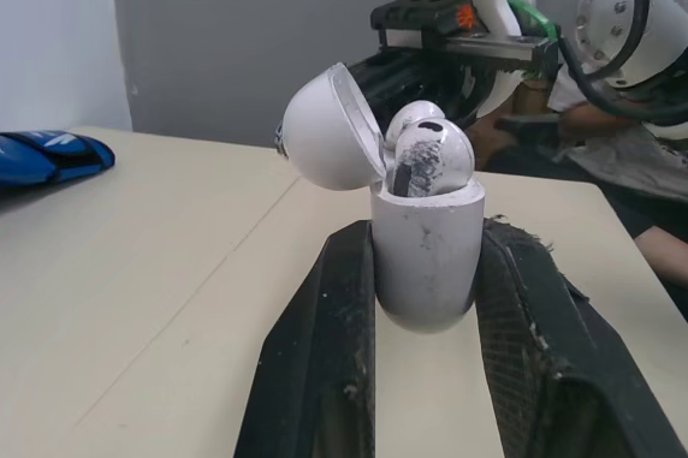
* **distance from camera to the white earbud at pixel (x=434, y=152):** 8.0cm
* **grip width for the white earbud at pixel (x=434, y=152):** 1.3cm
